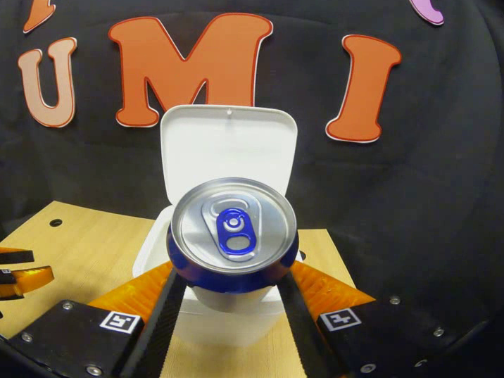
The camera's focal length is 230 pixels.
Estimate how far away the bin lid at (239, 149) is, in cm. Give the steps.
True span ≈ 18.5 cm
Edge pixels: (162, 156), (295, 145)
Apparent span = √((295 − 162)² + (156 − 145)²) = 133 px
Depth = focal length × true span / apparent span = 230 × 18.5 / 133 = 32.0 cm
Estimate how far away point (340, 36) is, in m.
0.347
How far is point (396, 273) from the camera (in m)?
0.503
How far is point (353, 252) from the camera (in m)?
0.676
